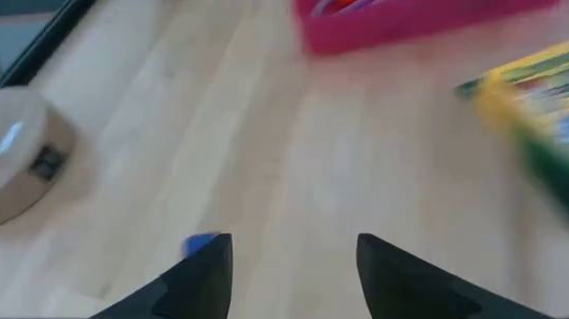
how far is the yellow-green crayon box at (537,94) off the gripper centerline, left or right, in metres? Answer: About 0.143 m right.
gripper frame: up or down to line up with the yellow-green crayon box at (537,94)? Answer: Move the gripper up.
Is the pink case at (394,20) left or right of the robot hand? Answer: I'm going with right.
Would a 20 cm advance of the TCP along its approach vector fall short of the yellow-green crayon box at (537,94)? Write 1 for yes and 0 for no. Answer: 0
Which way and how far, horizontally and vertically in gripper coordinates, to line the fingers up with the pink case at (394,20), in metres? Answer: Shift 0.088 m right and 0.091 m up.
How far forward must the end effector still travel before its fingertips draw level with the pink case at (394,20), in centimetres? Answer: The pink case at (394,20) is 19.3 cm ahead.
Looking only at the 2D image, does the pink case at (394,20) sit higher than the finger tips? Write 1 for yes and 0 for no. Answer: 1.
